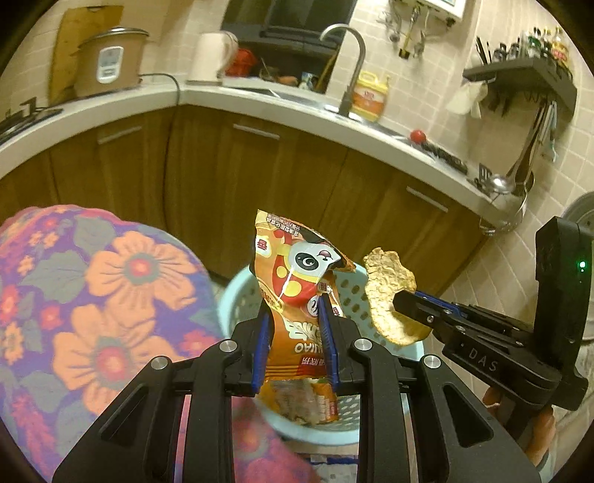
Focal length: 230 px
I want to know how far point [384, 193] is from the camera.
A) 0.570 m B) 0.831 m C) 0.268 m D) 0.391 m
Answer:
A
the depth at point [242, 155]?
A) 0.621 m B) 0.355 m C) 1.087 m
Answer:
A
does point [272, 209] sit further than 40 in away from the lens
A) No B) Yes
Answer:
A
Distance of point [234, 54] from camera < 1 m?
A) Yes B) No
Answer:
A
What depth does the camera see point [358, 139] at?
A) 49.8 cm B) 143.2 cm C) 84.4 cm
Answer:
A
